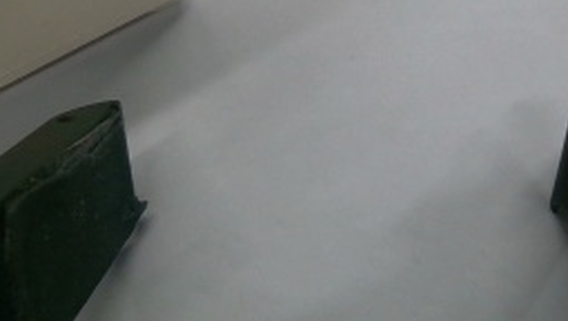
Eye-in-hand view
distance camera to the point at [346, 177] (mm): 101
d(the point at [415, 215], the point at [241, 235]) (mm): 35
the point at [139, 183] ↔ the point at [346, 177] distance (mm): 43
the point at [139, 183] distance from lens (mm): 101
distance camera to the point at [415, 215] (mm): 97
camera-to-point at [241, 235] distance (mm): 96
